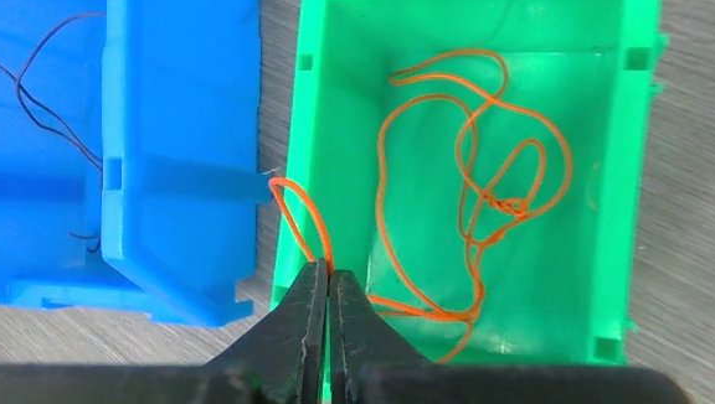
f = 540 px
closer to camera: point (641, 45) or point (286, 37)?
Point (641, 45).

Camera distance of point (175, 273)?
216 mm.

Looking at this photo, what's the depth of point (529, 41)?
235 mm.

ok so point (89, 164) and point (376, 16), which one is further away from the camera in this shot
Point (89, 164).

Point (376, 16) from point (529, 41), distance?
69 mm.

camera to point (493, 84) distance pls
253 mm.

